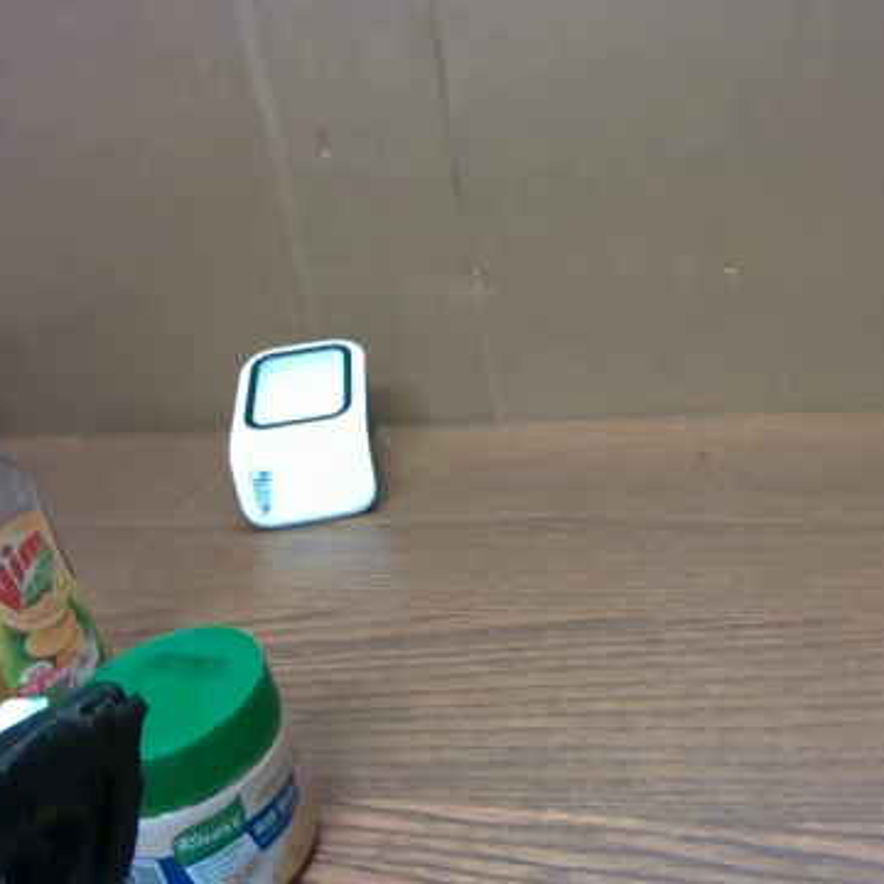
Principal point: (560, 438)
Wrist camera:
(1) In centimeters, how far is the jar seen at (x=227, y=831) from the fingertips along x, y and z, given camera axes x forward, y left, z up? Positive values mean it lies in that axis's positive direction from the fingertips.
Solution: (16.3, 10.9, -9.3)
